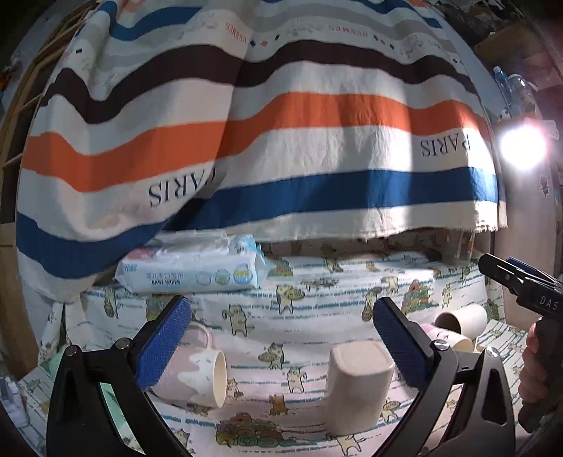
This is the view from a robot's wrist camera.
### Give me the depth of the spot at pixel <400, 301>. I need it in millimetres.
around 306 mm

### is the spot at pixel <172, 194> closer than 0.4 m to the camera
yes

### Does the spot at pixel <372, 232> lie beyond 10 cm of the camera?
yes

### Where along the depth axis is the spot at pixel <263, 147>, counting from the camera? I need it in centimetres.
around 30.1 cm

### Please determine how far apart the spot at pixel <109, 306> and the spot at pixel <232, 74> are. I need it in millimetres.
around 421 mm

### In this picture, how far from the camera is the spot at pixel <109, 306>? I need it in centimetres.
around 23.6 cm

